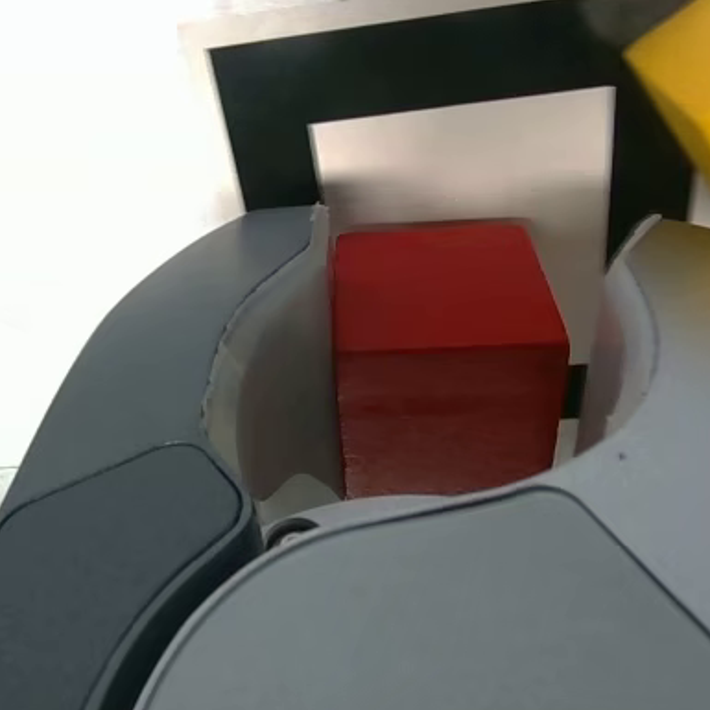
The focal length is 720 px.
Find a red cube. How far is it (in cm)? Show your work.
Pixel: (449, 334)
Edges: (336, 363), (567, 354)
Size in pixels = √((567 − 336)² + (363 − 354)²) = 231 px
Real size ≈ 3.8 cm
Distance = focal length × real size / size in pixels = 720 × 3.8 / 231 = 11.8 cm
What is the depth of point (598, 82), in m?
0.142
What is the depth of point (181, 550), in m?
0.065
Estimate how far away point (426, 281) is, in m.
0.136
